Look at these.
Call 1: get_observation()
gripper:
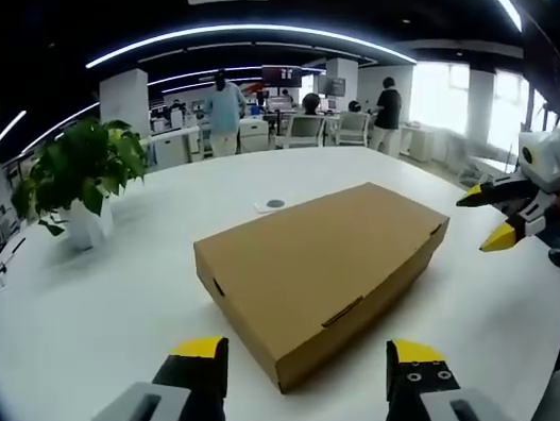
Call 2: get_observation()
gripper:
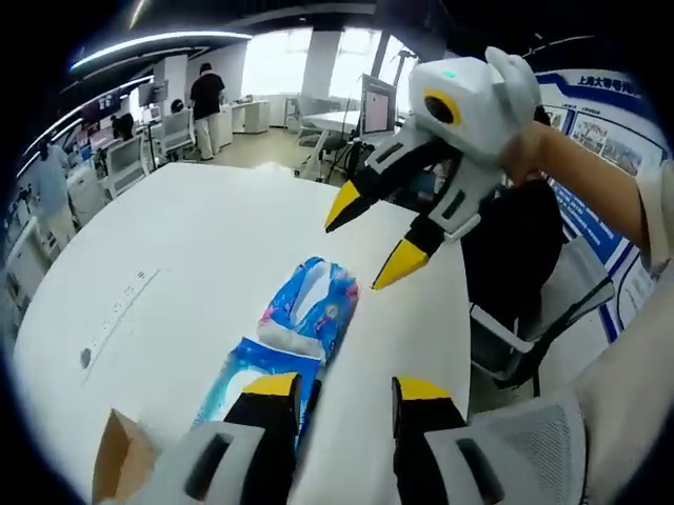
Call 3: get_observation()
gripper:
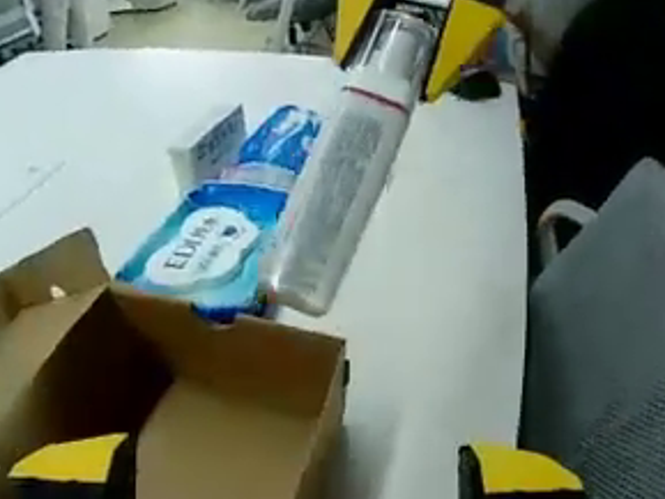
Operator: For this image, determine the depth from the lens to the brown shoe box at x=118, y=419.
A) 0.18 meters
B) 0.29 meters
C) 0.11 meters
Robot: B) 0.29 meters
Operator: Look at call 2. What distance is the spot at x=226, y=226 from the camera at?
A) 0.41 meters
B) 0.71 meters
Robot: A) 0.41 meters
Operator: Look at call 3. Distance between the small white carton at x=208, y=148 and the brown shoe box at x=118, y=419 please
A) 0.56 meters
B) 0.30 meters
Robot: B) 0.30 meters
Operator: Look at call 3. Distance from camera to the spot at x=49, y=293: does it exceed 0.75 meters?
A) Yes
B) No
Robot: B) No
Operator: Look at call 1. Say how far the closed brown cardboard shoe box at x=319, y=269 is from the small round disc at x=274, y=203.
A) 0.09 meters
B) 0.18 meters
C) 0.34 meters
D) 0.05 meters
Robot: C) 0.34 meters
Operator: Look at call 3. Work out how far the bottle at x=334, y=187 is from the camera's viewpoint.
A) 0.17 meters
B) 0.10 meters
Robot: A) 0.17 meters
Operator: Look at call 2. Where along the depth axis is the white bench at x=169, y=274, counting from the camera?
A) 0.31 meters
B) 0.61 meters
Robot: A) 0.31 meters
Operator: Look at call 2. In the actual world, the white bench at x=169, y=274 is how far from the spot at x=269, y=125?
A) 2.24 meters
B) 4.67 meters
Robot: B) 4.67 meters
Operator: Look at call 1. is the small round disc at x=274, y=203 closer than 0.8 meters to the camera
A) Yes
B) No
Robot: A) Yes
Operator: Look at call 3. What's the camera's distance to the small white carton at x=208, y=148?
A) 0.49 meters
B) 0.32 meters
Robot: A) 0.49 meters
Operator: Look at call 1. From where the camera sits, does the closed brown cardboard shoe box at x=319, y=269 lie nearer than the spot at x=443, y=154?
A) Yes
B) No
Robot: A) Yes
